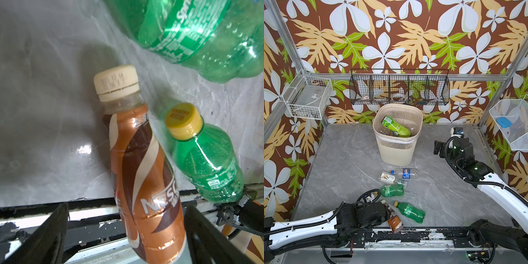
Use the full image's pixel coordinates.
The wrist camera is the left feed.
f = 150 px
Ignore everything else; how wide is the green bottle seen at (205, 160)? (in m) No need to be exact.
0.06 m
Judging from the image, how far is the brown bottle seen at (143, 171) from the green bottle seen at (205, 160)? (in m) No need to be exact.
0.08 m
